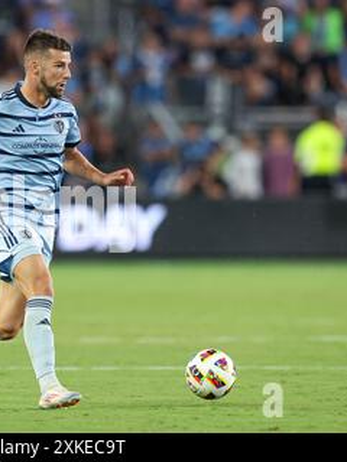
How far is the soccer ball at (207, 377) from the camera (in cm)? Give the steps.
Edge pixels: (211, 348), (211, 400)
Real span ~ 30.2 cm
Span in the image = 400 - 348 = 52 px
Focal length ~ 1580 px
Depth = focal length * real span / span in the image = 1580 * 30.2 / 52 = 917.6 cm
